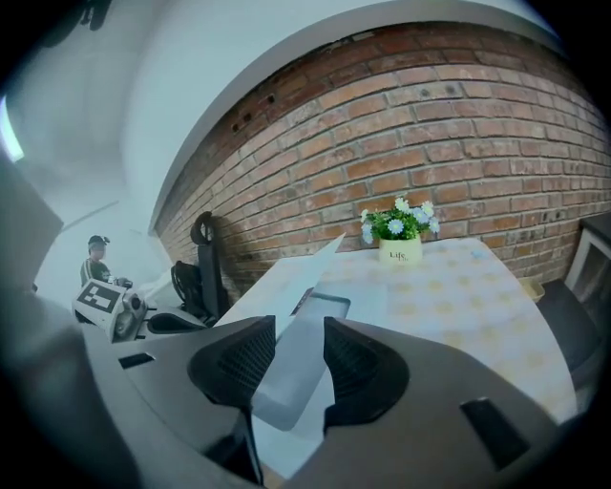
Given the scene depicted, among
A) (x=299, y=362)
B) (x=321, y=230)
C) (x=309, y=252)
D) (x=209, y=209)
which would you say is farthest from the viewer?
(x=209, y=209)

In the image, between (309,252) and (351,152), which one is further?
(309,252)

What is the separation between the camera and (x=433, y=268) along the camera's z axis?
29.0 centimetres

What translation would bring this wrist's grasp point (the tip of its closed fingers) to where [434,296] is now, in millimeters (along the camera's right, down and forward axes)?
(277, 55, 123)

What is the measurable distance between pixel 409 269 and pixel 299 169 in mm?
454

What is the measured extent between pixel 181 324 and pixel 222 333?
0.191 meters

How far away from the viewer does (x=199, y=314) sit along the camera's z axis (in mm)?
954

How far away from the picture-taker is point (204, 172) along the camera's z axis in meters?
0.644

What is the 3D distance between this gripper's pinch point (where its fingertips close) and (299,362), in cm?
20.6

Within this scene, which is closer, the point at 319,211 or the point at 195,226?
the point at 319,211

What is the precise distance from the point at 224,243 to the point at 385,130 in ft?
3.101

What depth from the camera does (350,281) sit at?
0.383 meters

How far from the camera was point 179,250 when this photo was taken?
4.331ft

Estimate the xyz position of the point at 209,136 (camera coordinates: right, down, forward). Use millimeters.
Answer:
(-462, -527, 523)

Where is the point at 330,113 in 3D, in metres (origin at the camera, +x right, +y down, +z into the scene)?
(0.077, -0.389, 0.335)

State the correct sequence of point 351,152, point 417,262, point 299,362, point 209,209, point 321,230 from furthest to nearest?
point 209,209, point 321,230, point 351,152, point 417,262, point 299,362

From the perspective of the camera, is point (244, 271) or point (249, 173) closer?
point (249, 173)

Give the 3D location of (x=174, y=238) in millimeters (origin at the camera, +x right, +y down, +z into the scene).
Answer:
(-1430, -70, 1257)

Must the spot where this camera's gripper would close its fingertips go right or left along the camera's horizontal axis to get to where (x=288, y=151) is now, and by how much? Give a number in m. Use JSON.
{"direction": "left", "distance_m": 0.048}

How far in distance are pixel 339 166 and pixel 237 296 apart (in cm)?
119.6

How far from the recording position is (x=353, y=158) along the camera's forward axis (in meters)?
0.375

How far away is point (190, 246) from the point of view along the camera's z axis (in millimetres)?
1113

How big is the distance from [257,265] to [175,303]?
6.438 ft

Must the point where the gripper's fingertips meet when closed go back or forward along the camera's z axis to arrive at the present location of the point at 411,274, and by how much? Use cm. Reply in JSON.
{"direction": "forward", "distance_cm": 20.2}

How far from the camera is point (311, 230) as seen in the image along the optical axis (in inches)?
21.47

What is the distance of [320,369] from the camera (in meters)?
0.203

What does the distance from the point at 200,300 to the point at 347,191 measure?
1.277m
